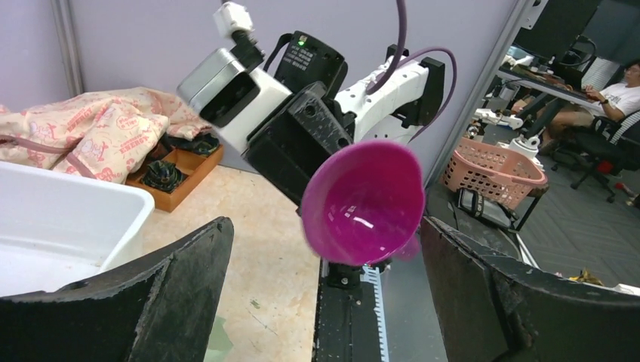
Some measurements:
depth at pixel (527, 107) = 1.292 meters
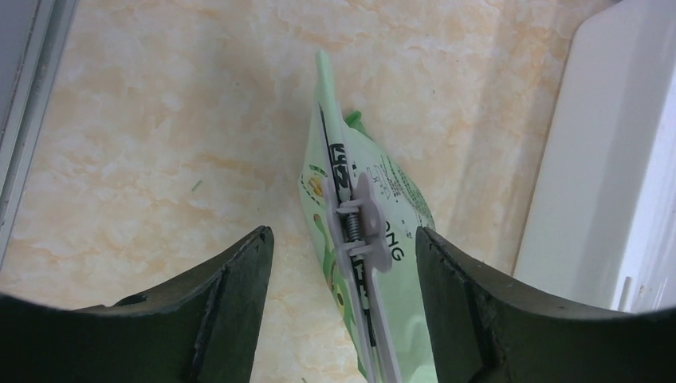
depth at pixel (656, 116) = 0.266 meters
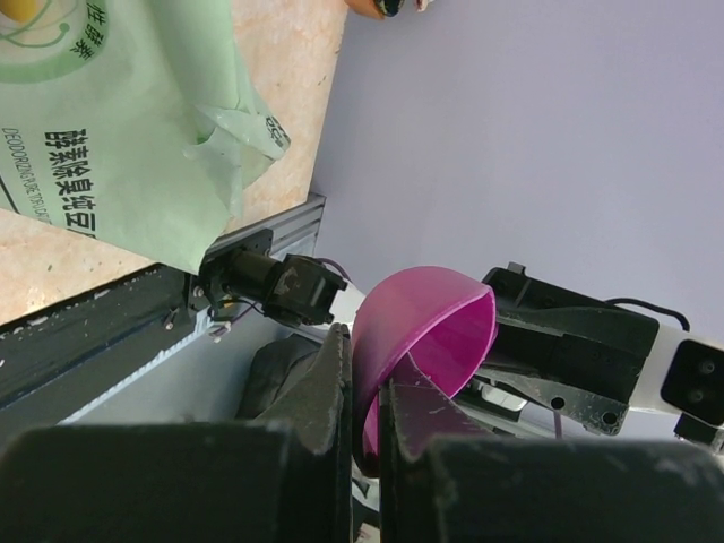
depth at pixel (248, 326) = 0.789 meters
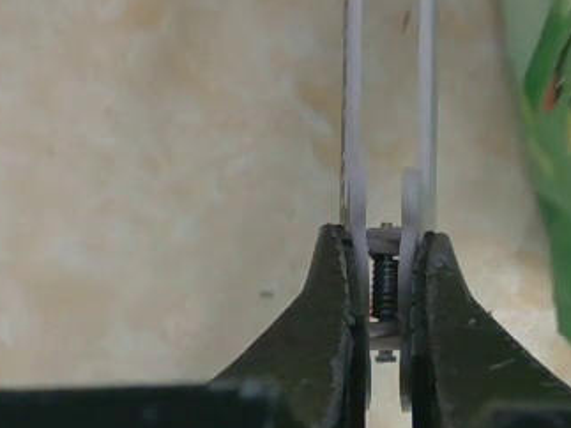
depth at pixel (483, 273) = 0.341 meters
